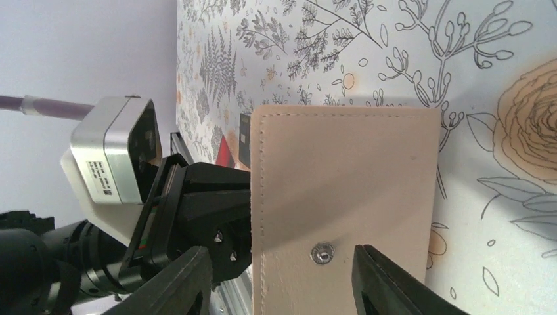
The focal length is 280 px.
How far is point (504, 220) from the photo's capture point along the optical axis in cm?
10.0

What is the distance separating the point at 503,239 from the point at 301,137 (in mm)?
82

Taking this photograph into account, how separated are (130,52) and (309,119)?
0.601m

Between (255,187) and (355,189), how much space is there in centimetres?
3.7

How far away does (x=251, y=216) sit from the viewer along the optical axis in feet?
0.333

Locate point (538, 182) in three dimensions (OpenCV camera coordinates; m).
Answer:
(0.084, 0.007, 0.090)

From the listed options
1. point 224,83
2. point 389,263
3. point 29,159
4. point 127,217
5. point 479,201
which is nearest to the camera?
point 389,263

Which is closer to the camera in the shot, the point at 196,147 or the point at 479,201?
the point at 479,201

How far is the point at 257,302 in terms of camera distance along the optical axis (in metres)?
0.108

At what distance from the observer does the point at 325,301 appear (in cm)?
11.3

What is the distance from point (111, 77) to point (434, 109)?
2.085ft

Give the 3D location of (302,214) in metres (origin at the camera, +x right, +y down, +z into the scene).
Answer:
(0.008, 0.020, 0.104)

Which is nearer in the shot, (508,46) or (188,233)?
(508,46)

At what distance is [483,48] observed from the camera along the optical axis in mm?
101

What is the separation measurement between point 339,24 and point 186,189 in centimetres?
13.5

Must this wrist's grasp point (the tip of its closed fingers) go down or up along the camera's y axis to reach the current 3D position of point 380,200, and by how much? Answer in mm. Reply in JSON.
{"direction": "up", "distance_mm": 18}

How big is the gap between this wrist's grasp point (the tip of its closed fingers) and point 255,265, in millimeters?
16

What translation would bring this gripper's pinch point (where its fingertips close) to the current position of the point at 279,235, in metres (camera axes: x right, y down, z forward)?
(-0.002, -0.006, 0.009)

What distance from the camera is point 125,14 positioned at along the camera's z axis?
53.3 cm

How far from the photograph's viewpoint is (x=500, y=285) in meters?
0.102

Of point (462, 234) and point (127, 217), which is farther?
point (127, 217)

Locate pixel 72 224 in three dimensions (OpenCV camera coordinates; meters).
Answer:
(-0.144, 0.045, 0.193)

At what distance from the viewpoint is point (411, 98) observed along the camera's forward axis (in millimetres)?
127

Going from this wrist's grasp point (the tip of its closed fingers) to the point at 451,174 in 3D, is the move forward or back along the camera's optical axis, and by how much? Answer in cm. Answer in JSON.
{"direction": "forward", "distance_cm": 1.9}

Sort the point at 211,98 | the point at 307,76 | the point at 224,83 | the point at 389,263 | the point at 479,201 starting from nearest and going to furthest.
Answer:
the point at 389,263, the point at 479,201, the point at 307,76, the point at 224,83, the point at 211,98

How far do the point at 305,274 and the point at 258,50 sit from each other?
20.8cm

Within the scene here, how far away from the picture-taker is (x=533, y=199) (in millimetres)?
92
